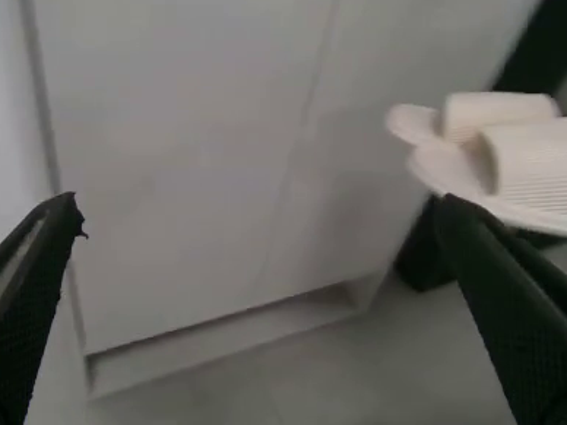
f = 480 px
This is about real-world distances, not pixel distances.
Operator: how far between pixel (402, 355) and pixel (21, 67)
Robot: Approximately 74.2 cm.
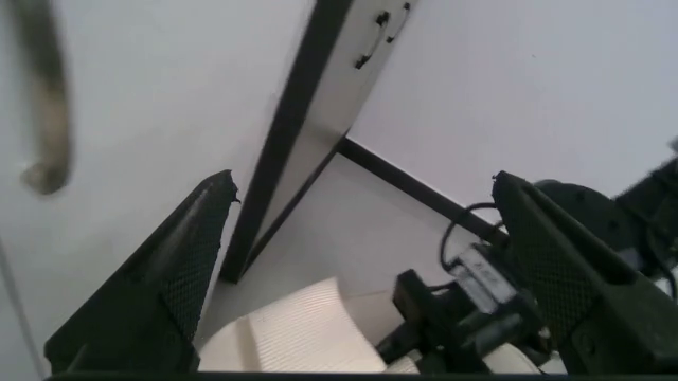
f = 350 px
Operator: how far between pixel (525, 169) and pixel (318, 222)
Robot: Approximately 75.0 cm.
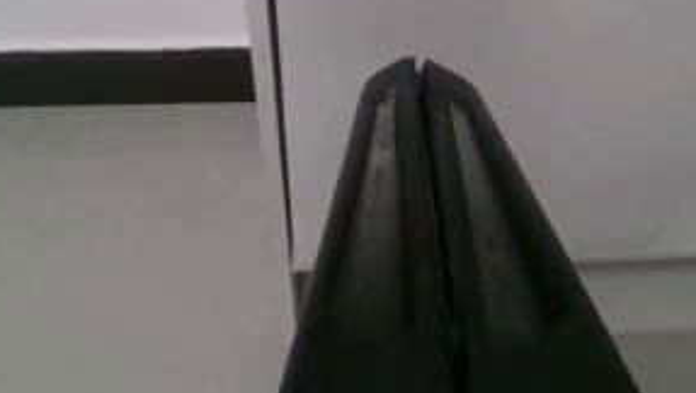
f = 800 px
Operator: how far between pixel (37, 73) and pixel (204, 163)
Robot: Approximately 16.4 cm.
